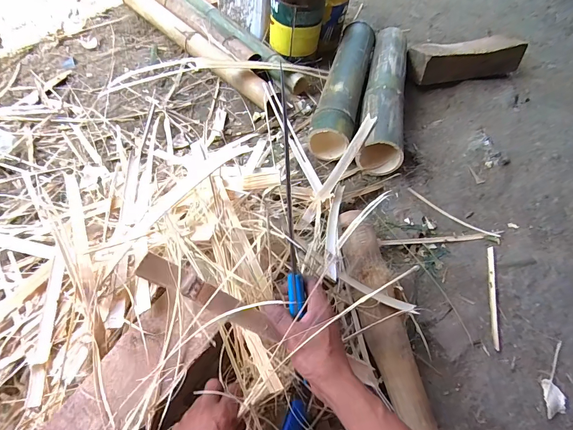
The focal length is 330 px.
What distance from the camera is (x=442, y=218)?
867 mm

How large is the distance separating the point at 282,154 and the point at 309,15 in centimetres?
49.1

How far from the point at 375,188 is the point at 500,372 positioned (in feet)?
1.576

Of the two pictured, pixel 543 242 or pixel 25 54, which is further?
pixel 25 54

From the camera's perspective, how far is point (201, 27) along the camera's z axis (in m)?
1.115

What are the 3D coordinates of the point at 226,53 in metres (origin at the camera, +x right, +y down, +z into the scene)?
(-0.190, -0.507, 1.034)

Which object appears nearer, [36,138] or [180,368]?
[180,368]

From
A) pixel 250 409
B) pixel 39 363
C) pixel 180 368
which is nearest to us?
pixel 250 409

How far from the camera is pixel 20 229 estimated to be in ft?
2.086

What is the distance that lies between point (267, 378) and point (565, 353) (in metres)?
0.693

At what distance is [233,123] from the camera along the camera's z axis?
0.980m

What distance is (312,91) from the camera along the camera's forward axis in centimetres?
110.6

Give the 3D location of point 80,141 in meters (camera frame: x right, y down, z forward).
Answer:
(-0.523, -0.185, 0.832)

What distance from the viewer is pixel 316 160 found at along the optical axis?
35.59 inches

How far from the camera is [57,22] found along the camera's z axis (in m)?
1.212

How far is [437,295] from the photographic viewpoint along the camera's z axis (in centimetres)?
72.9

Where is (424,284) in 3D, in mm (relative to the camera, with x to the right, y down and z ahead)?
(309, 155, 733)

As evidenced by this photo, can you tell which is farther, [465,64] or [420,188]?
[465,64]

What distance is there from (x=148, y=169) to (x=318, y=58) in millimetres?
787

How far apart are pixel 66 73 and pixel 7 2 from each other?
0.642 metres

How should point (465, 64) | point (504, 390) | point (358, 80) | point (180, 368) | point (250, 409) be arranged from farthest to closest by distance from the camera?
point (465, 64)
point (358, 80)
point (504, 390)
point (180, 368)
point (250, 409)

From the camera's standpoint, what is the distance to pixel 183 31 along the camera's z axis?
1081mm

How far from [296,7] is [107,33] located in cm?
66.3
